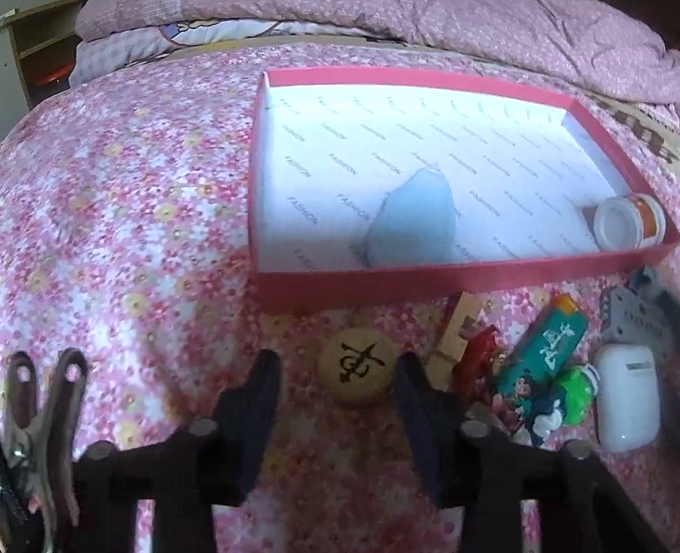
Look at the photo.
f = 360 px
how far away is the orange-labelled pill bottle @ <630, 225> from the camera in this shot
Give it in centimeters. Approximately 15.7 cm.
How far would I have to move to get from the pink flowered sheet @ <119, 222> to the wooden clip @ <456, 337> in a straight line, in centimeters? It comes to 18.8 cm.
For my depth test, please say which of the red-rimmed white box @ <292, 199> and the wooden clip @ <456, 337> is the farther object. It would be the red-rimmed white box.
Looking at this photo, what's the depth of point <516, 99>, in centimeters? It's roughly 25.1 cm from the lens.
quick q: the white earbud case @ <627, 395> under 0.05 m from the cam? Nope.
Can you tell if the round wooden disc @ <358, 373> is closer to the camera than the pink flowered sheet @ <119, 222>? Yep.
